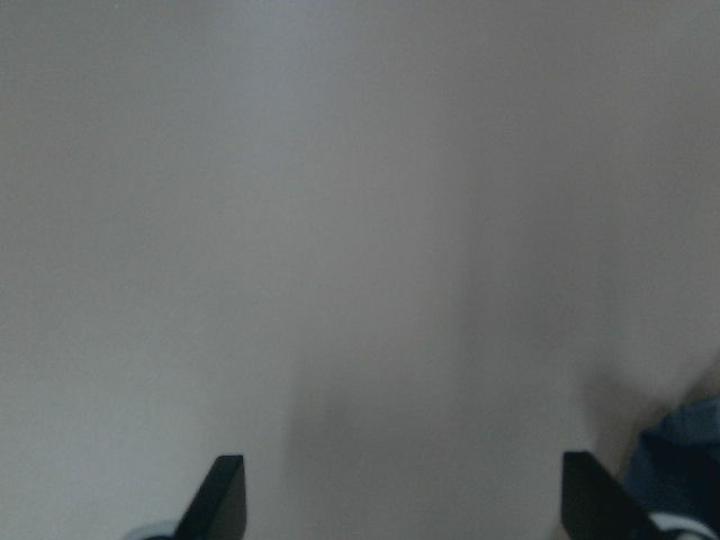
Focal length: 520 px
Now find how far the point at column 6, row 37 is from the point at column 312, row 327.
A) 11.4 centimeters B) 23.4 centimeters C) 99.2 centimeters D) 48.2 centimeters
B
Can you tell how far the point at column 182, row 115 is from the camera?
A) 3.5 centimeters B) 28.6 centimeters C) 7.0 centimeters D) 14.2 centimeters
B
what is distance of the point at column 6, row 37 to the camera
A) 28.6 centimeters B) 52.6 centimeters C) 97.0 centimeters
A
Distance from camera to the point at column 312, row 327: does it exceed 60 centimeters?
A) No B) Yes
A
Straight-line distance, the point at column 379, row 234 to the point at column 477, row 183?
A) 6.6 centimeters B) 3.6 centimeters
A
What depth does the camera see the point at column 618, row 407 at?
A) 56.1 centimeters B) 25.5 centimeters C) 123.2 centimeters
B
Less than 20 centimeters from the camera: is that where the point at column 477, row 183 is?
A) Yes B) No
B
How far is the point at column 379, row 234 from where the picture was taken?
A) 18.3 centimeters B) 12.0 centimeters C) 42.3 centimeters D) 27.8 centimeters
D
